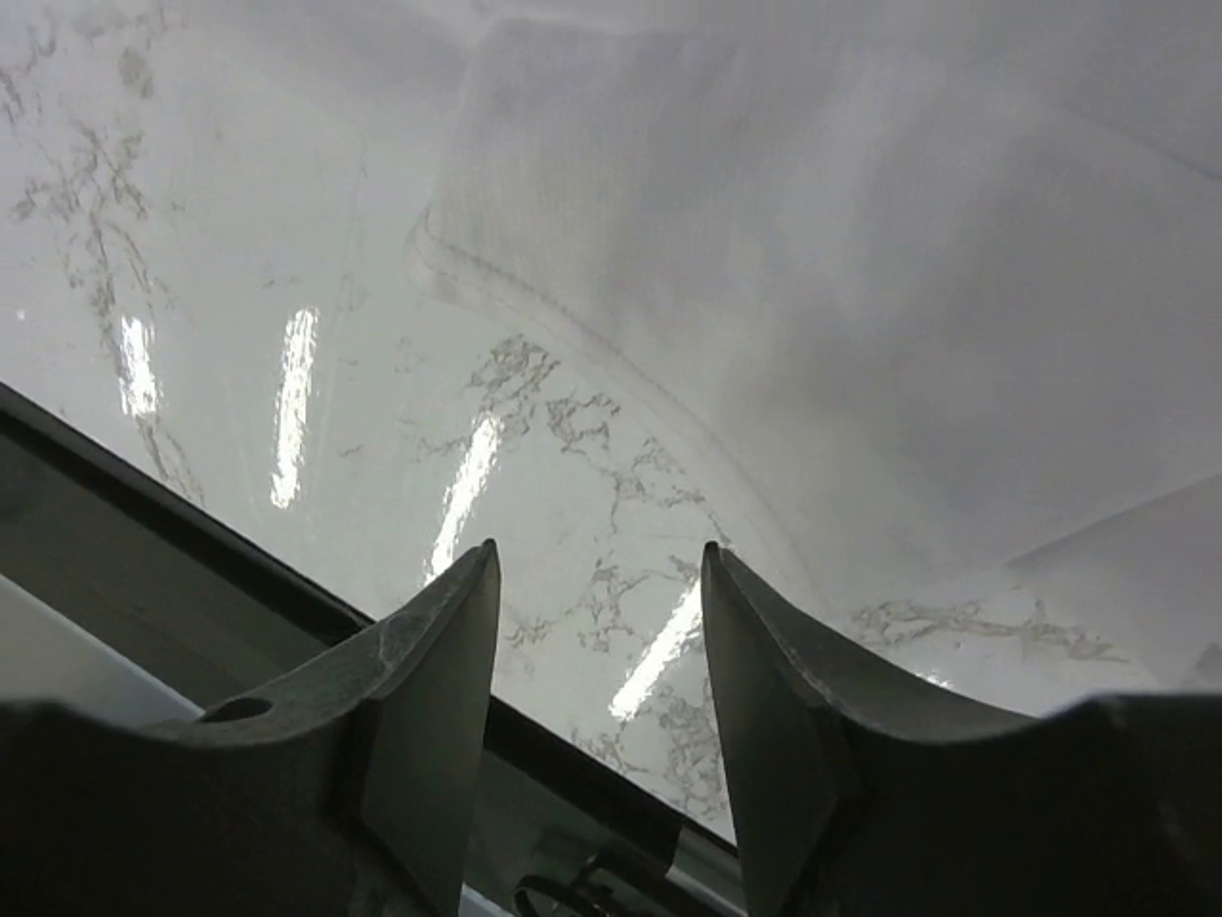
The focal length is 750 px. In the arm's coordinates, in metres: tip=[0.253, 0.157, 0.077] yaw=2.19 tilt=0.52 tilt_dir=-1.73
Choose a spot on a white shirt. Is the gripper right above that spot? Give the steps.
White shirt: at (860, 287)
Where the gripper would land: (693, 422)
Gap right in the image ≈ 0.038 m
Gap up in the image ≈ 0.042 m
Image right, in the arm's axes = (cos(yaw), sin(yaw)) = (cos(2.19), sin(2.19)) = (-0.580, 0.814)
Image up, in the arm's axes = (-sin(yaw), cos(yaw)) = (-0.814, -0.580)
Move = gap right × image right + gap up × image up = 0.038 × (-0.580, 0.814) + 0.042 × (-0.814, -0.580) = (-0.056, 0.007) m
Goal = tip + move = (0.253, 0.157) + (-0.056, 0.007) = (0.197, 0.164) m
Distance to move = √((-0.056)² + 0.007²) = 0.056 m
Lined up (within 0.02 m)? 0.056 ≥ 0.02, so no
